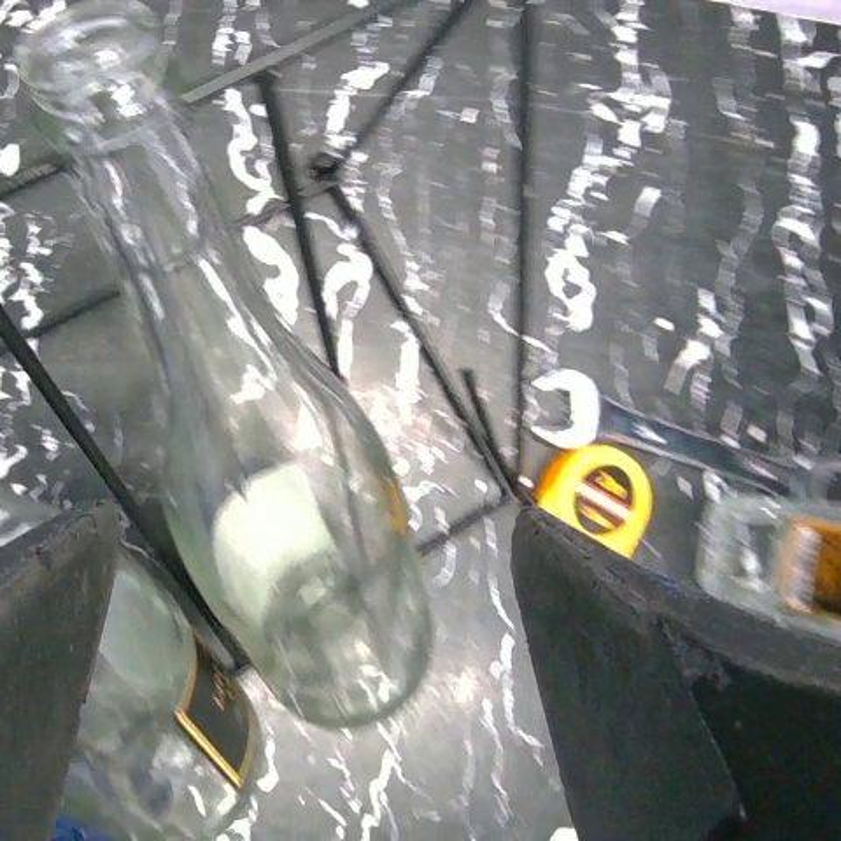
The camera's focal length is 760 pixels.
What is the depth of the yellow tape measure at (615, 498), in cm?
42.8
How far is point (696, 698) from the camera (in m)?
0.077
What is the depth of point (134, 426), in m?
0.370
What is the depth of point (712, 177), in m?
0.445
